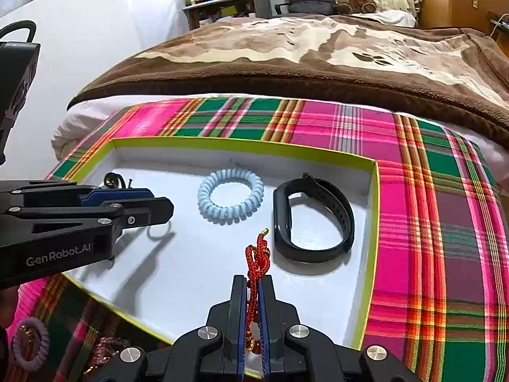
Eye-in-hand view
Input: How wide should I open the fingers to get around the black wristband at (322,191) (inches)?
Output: about 2.0 inches
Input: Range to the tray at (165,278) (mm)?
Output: about 160 millimetres
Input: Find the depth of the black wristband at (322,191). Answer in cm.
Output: about 16.7 centimetres
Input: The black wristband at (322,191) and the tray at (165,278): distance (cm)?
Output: about 12.4 centimetres
